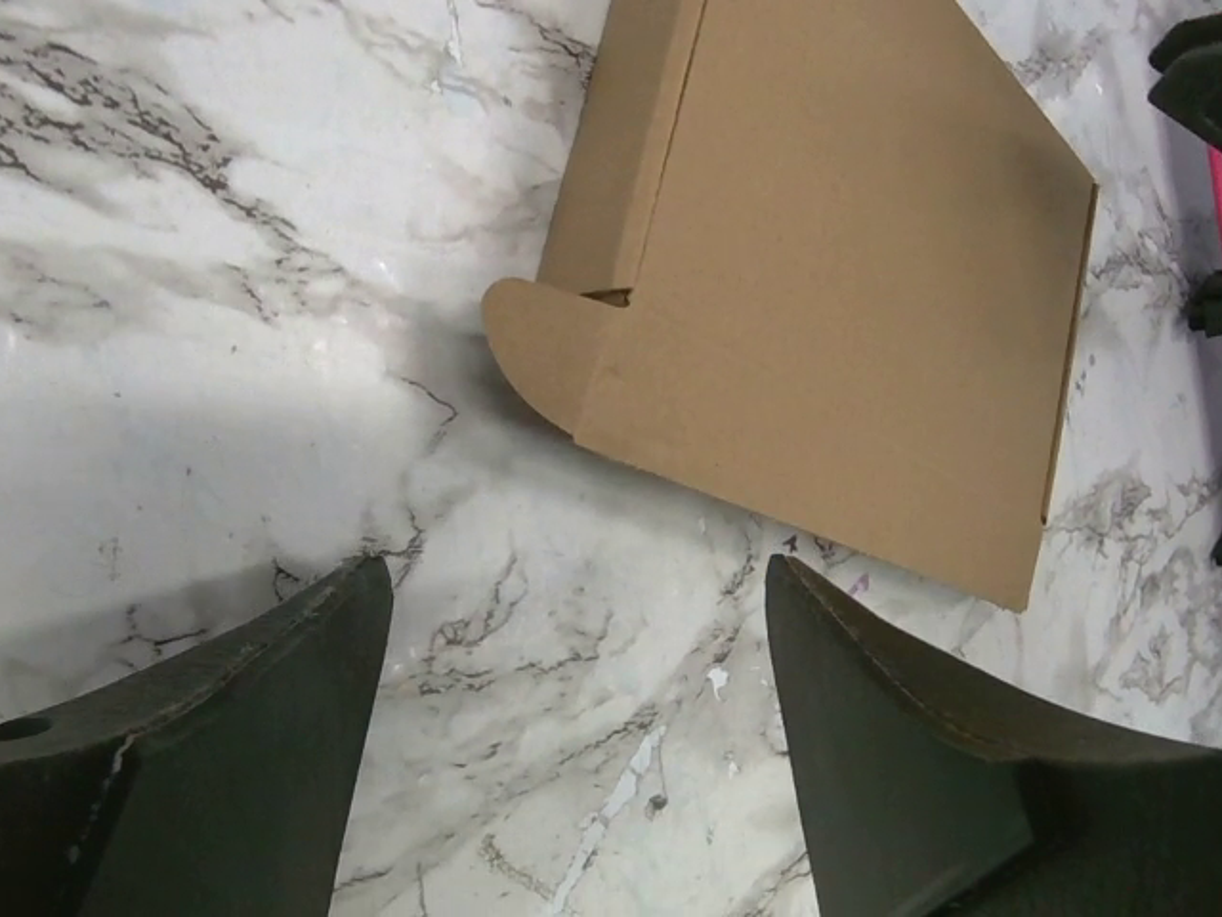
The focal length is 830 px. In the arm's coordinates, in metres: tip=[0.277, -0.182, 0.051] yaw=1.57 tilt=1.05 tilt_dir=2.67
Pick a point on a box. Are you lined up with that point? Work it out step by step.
Box: pixel (783, 335)
Going straight down, the gripper lands at: (467, 557)
Error right in the image ~ 0.065 m
Error up in the image ~ 0.051 m
Image right, in the arm's axes = (cos(yaw), sin(yaw)) = (cos(1.57), sin(1.57)) = (0.001, 1.000)
Image up, in the arm's axes = (-sin(yaw), cos(yaw)) = (-1.000, 0.001)
Move = error right * image right + error up * image up = 0.065 * (0.001, 1.000) + 0.051 * (-1.000, 0.001) = (-0.051, 0.065) m
Goal = tip + move = (0.277, -0.182) + (-0.051, 0.065) = (0.226, -0.117) m
Length of the move = sqrt((-0.051)**2 + 0.065**2) = 0.083 m
Lined up (within 0.02 m)? 0.083 >= 0.02, so no
